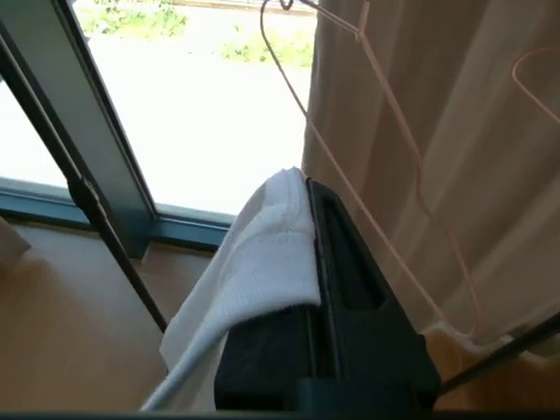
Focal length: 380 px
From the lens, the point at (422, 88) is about 494 millimetres away.
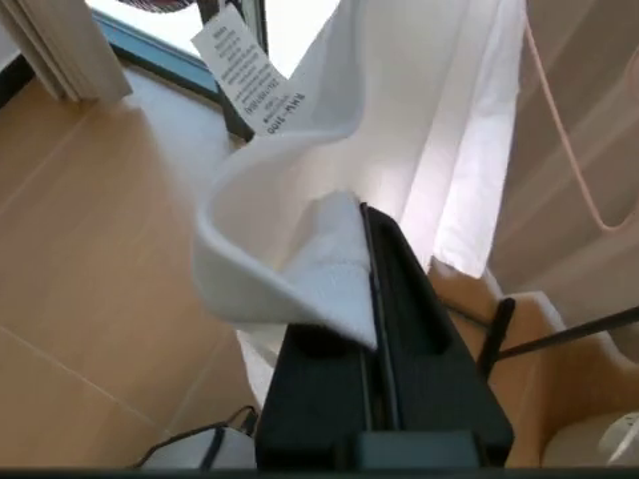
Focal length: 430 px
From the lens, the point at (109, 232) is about 1337 millimetres away.
